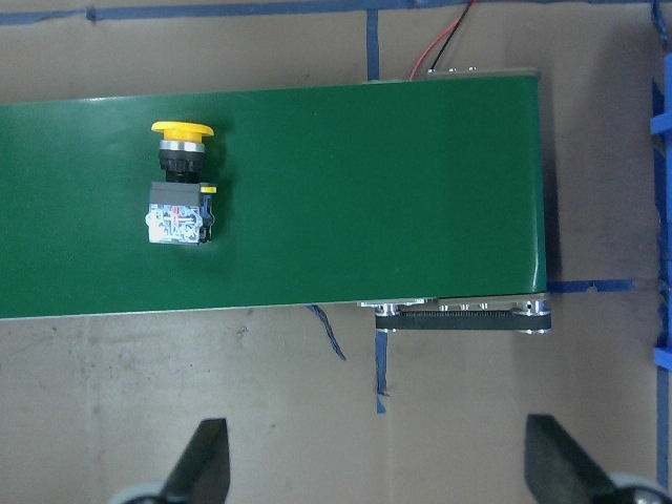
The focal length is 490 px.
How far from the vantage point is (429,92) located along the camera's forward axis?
34.0cm

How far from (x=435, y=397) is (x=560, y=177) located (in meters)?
0.213

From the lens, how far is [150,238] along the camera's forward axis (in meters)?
0.332

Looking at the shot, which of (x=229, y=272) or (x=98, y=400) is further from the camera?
(x=98, y=400)

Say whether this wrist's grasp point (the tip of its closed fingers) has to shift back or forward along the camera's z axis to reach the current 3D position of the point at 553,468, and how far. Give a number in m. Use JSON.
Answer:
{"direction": "back", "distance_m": 0.034}

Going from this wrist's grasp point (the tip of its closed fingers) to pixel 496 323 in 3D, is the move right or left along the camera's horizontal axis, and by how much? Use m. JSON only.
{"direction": "right", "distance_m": 0.100}

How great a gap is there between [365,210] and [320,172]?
0.041 metres

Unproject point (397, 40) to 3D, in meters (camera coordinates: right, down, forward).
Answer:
(0.049, -0.176, 0.407)

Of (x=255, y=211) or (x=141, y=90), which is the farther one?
(x=141, y=90)

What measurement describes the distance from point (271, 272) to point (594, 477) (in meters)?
0.258

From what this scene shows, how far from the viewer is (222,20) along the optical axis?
16.01 inches

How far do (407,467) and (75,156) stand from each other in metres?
0.359

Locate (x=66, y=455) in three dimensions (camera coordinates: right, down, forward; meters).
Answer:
(-0.234, 0.175, 0.419)

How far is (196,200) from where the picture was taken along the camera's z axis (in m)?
0.330

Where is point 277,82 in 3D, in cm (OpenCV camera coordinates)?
(-5.0, -14.2, 40.8)

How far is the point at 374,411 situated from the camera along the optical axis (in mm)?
416

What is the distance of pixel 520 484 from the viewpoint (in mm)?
417

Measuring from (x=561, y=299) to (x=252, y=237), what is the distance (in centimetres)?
26.3

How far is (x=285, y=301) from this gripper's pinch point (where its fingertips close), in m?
0.190

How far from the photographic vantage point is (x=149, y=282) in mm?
345

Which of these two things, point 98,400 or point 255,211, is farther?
point 98,400

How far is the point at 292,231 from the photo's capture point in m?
0.344

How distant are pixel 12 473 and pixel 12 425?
4.2cm

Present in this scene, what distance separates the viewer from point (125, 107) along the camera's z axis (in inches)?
13.48

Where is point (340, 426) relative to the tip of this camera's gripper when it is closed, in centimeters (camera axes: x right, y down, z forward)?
(-1.0, 9.1, 25.7)
